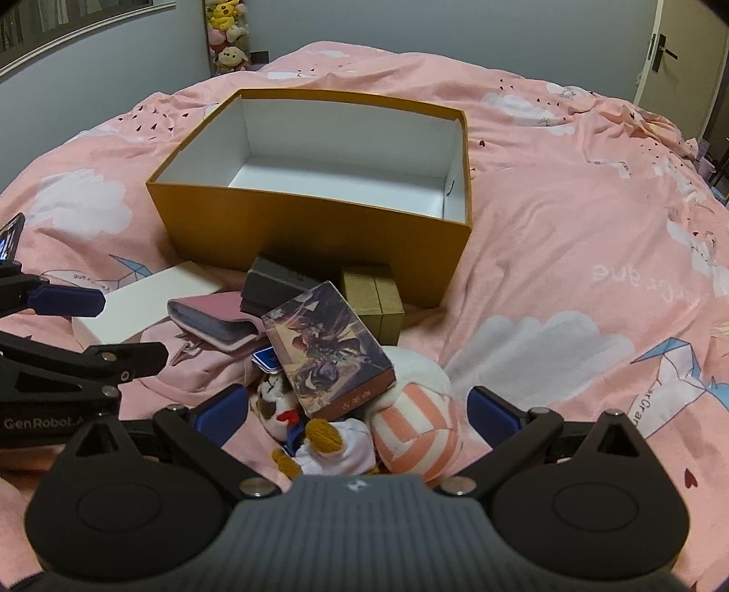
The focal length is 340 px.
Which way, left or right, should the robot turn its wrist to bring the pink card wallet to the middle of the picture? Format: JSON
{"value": "left"}

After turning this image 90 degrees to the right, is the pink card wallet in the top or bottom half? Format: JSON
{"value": "top"}

